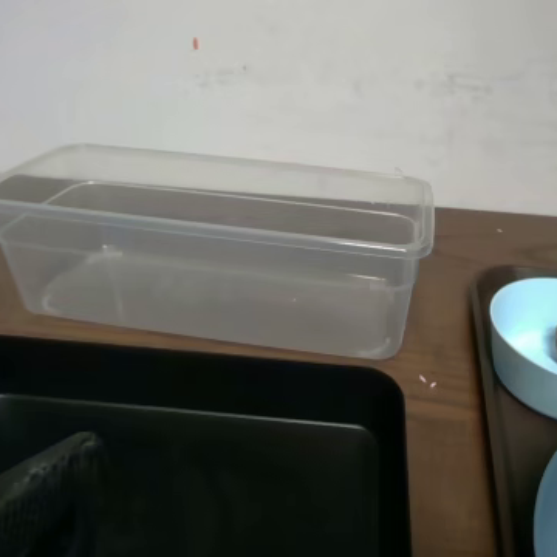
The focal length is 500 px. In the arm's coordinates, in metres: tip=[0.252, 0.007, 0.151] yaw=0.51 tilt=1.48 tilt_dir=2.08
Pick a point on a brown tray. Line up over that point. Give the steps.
Brown tray: pixel (525, 433)
Where the gripper would land: below the picture
Gap right in the picture: about 0.123 m
Gap up in the picture: about 0.151 m
Picture right, in the arm's axes = (cos(yaw), sin(yaw)) = (cos(0.51), sin(0.51)) = (0.873, 0.488)
Picture up, in the arm's axes = (-sin(yaw), cos(yaw)) = (-0.488, 0.873)
Move = gap right * picture right + gap up * picture up = 0.123 * (0.873, 0.488) + 0.151 * (-0.488, 0.873) = (0.034, 0.192) m
Goal = tip + move = (0.252, 0.007) + (0.034, 0.192) = (0.286, 0.199) m
Distance to move = sqrt(0.034^2 + 0.192^2) = 0.195 m
Lined up before moving (within 0.02 m)? 0.195 >= 0.02, so no
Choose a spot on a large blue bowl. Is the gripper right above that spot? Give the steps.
Large blue bowl: pixel (536, 302)
Where the gripper would land: below the picture
Gap right in the picture: about 0.155 m
Gap up in the picture: about 0.259 m
Picture right, in the arm's axes = (cos(yaw), sin(yaw)) = (cos(0.51), sin(0.51)) = (0.873, 0.488)
Picture up, in the arm's axes = (-sin(yaw), cos(yaw)) = (-0.488, 0.873)
Move = gap right * picture right + gap up * picture up = 0.155 * (0.873, 0.488) + 0.259 * (-0.488, 0.873) = (0.009, 0.302) m
Goal = tip + move = (0.252, 0.007) + (0.009, 0.302) = (0.261, 0.309) m
Distance to move = sqrt(0.009^2 + 0.302^2) = 0.302 m
Lined up (within 0.02 m)? 0.302 >= 0.02, so no
